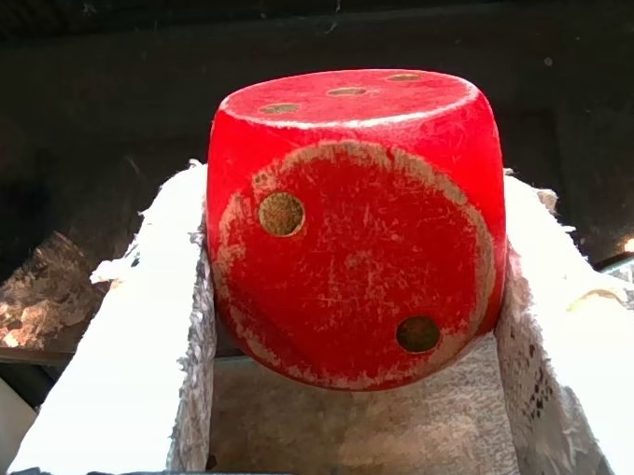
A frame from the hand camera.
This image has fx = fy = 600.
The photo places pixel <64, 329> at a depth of 20.7 cm.
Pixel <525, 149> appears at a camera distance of 22.0 cm.
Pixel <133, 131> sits 21.6 cm from the camera.
